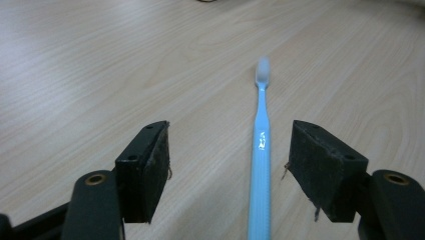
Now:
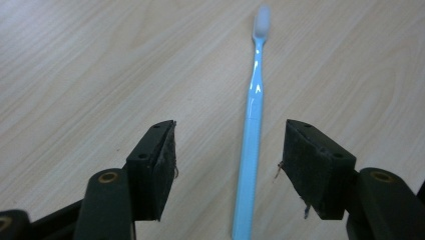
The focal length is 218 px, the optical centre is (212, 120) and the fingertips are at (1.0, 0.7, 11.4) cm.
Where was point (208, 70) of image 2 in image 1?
[215, 107]
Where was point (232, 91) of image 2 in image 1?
[238, 125]
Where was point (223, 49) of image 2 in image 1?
[228, 90]
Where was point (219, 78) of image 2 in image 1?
[224, 114]
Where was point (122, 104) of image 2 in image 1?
[126, 134]
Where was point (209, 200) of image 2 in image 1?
out of view
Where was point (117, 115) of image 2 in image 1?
[119, 144]
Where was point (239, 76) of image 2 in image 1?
[244, 113]
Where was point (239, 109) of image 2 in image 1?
[246, 142]
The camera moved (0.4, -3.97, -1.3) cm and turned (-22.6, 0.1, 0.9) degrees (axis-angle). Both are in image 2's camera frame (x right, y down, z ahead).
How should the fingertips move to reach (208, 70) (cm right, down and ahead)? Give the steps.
Match in image 1: (215, 107)
Lens distortion: small
Corrected for the turn = (215, 107) rotated by (22.6, -0.1, -0.9) degrees = (214, 14)
Disparity in y = 14 - 70 = -56 px
Pixels from centre = 14 - 120 = -106 px
Depth = (focal length * move down - pixels from centre * move ahead) / disparity = (218 * (-3.97) - (-106) * (-1.3)) / (-56) = (-865.46 - 137.8) / (-56) = -1003.26 / (-56) = 17.9 cm
Right of the camera = (x - centre x) * depth / focal length = (208 - 212) * 17.9 / 218 = -0.3 cm
Down from the camera = (y - centre y) * depth / focal length = (70 - 120) * 17.9 / 218 = -4.1 cm
Offset = (right, down, depth) - fingertips = (-0.3, -4.1, 17.9) - (1.0, 0.7, 11.4) = (-1.3, -4.8, 6.5) cm
Between the fingers? no
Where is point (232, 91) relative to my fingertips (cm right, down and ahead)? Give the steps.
Match in image 1: (238, 125)
Lens distortion: small
Corrected for the turn = (238, 125) rotated by (22.6, -0.1, -0.9) degrees = (239, 35)
Disparity in y = 35 - 91 = -56 px
Pixels from centre = 35 - 120 = -85 px
Depth = (focal length * move down - pixels from centre * move ahead) / disparity = (218 * (-3.97) - (-85) * (-1.3)) / (-56) = (-865.46 - 110.5) / (-56) = -975.96 / (-56) = 17.4 cm
Right of the camera = (x - centre x) * depth / focal length = (232 - 212) * 17.4 / 218 = 1.6 cm
Down from the camera = (y - centre y) * depth / focal length = (91 - 120) * 17.4 / 218 = -2.3 cm
Offset = (right, down, depth) - fingertips = (1.6, -2.3, 17.4) - (1.0, 0.7, 11.4) = (0.6, -3.0, 6.0) cm
Between the fingers? no
